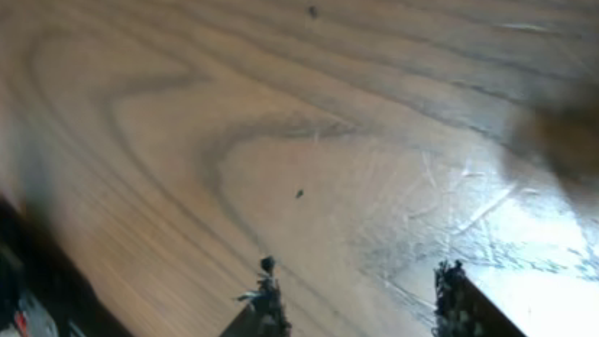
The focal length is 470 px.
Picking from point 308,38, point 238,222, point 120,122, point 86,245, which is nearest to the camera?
point 308,38

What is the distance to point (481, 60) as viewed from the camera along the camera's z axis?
0.371ft

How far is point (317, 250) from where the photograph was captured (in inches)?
6.90

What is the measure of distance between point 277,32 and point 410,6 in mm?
54

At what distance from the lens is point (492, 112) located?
0.114 metres

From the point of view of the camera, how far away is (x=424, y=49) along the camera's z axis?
12.4 cm

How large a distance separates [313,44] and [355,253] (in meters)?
0.072

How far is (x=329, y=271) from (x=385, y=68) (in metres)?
0.079

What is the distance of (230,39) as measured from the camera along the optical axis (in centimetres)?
18.0

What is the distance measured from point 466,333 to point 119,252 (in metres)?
0.278

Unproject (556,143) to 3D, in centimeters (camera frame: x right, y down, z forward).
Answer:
(6.1, -0.6, 10.6)

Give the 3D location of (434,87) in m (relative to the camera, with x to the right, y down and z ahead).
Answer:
(0.037, -0.022, 0.124)

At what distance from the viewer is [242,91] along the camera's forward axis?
0.183 meters

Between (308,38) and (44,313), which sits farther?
(44,313)

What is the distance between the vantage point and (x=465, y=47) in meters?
0.115

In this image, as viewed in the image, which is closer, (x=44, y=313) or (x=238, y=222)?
(x=238, y=222)

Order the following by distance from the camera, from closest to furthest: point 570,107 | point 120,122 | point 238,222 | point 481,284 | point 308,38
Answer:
point 570,107, point 481,284, point 308,38, point 238,222, point 120,122

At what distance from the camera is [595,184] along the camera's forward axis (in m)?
0.102

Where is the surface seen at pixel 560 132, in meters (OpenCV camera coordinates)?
(0.061, -0.008, 0.104)

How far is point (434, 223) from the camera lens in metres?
0.136

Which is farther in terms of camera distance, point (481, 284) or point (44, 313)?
point (44, 313)

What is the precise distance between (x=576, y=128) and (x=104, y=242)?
0.984 feet

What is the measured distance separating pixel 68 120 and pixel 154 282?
120mm
